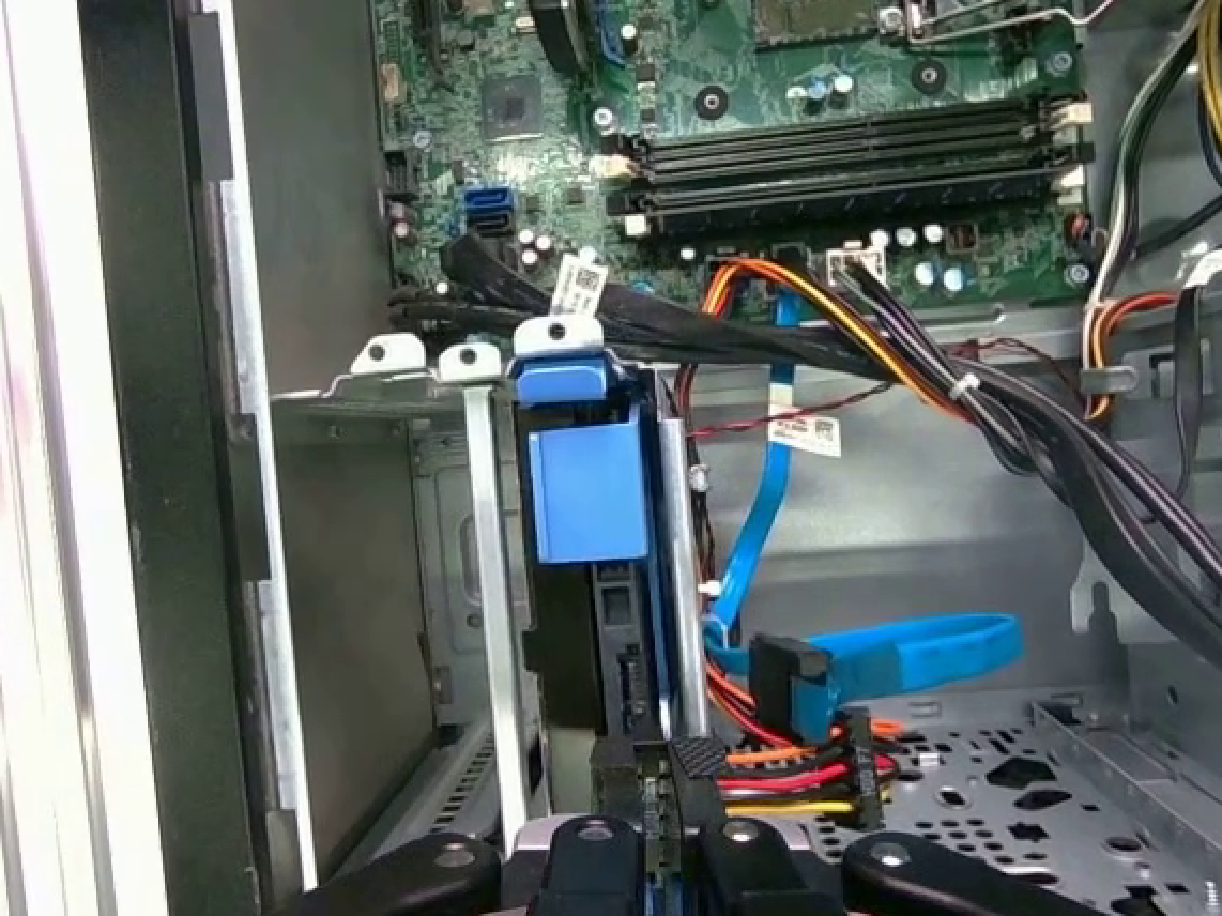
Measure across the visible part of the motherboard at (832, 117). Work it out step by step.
Real span ≈ 24.0 cm
Endpoints: (382, 117), (1083, 117)
Span in pixels = 1083 − 382 = 701 px
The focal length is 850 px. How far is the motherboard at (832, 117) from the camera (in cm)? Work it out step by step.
Depth = focal length × real span / span in pixels = 850 × 24.0 / 701 = 29.1 cm
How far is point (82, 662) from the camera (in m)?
0.35
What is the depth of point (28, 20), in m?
0.35
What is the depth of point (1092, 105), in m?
0.30
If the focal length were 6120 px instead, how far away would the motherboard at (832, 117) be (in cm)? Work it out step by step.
Depth = focal length × real span / span in pixels = 6120 × 24.0 / 701 = 209.5 cm
